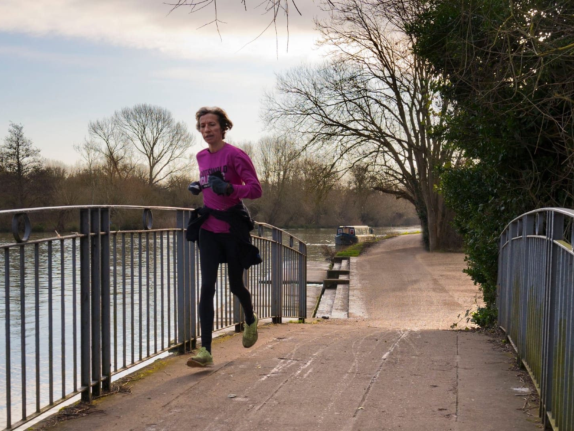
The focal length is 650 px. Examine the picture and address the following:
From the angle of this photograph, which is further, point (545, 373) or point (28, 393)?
point (28, 393)

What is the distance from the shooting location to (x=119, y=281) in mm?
10397

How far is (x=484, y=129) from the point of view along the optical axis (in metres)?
7.65

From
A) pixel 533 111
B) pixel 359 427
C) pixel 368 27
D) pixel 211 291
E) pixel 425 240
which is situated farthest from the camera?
pixel 425 240

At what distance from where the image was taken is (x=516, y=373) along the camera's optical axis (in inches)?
177

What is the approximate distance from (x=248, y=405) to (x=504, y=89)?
5127 millimetres

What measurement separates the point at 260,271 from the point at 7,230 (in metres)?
4.94

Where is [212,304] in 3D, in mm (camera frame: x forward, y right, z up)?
(4662, -537, -640)

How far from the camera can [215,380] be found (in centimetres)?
416

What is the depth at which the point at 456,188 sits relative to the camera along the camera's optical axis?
34.1 ft

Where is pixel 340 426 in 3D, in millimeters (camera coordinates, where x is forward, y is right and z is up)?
(3241, 264, -1044)

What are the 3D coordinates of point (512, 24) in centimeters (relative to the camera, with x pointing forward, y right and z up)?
(640, 217, 183)

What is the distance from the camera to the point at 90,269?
146 inches

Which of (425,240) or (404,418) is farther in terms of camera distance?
(425,240)

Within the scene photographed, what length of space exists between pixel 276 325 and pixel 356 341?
2.05m

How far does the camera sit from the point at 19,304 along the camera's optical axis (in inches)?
131

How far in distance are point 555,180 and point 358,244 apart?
32375mm

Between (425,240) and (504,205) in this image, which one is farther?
(425,240)

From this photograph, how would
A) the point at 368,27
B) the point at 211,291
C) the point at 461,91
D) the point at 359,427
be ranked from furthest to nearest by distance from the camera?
1. the point at 368,27
2. the point at 461,91
3. the point at 211,291
4. the point at 359,427

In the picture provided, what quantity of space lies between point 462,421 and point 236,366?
5.78 feet

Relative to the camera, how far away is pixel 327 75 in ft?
104

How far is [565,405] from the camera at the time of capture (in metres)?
2.77

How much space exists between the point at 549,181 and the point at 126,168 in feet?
160
